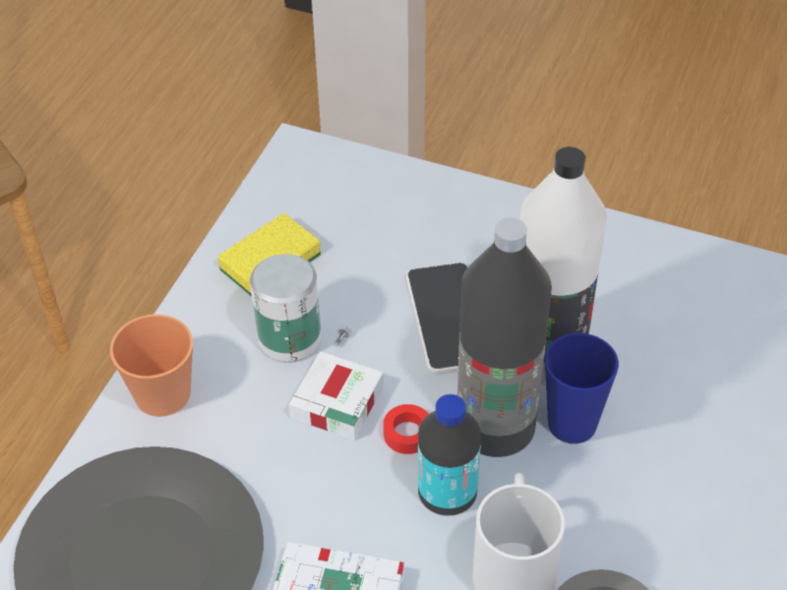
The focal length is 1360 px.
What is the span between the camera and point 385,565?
53.53 inches

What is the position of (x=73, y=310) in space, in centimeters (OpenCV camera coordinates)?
(-65.0, 3.1, 275.4)

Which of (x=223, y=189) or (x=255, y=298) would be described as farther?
(x=223, y=189)

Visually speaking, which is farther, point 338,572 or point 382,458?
point 382,458

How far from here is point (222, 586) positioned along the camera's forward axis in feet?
4.462

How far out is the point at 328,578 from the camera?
1351 millimetres

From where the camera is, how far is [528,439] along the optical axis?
147.4 cm

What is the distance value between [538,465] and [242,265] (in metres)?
0.435

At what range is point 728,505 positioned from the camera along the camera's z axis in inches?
56.24

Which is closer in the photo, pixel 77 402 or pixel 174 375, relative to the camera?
pixel 174 375

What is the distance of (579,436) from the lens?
57.83 inches

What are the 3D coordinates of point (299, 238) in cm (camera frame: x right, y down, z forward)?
(-11.5, -6.9, 165.6)

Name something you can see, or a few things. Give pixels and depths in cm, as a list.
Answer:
- box [336,395]: 149.5 cm
- cup [154,356]: 153.2 cm

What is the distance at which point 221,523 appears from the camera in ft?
4.629

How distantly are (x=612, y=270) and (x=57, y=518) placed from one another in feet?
2.330

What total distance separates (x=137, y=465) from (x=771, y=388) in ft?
2.327

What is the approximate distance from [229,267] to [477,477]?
16.65 inches

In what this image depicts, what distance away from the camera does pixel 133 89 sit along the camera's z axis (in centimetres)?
320.4
